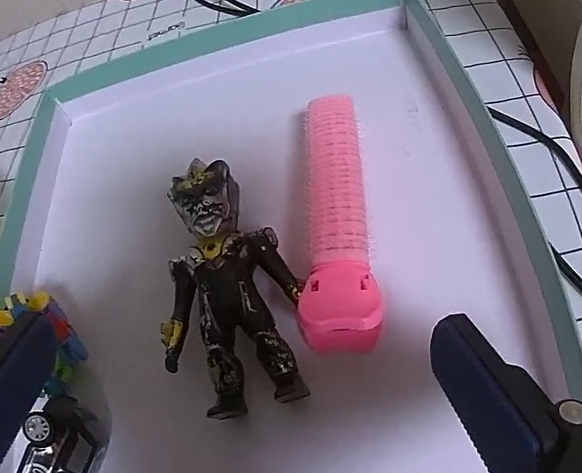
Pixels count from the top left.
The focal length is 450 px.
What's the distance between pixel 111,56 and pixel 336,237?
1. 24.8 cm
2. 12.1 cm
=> 1
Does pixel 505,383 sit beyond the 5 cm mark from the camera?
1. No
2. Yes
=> 2
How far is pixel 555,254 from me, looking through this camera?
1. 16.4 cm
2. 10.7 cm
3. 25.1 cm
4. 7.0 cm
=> 1
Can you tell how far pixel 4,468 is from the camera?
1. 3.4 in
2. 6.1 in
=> 2
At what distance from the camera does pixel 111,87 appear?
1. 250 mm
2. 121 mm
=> 1
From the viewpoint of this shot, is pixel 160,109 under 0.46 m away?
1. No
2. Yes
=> 2
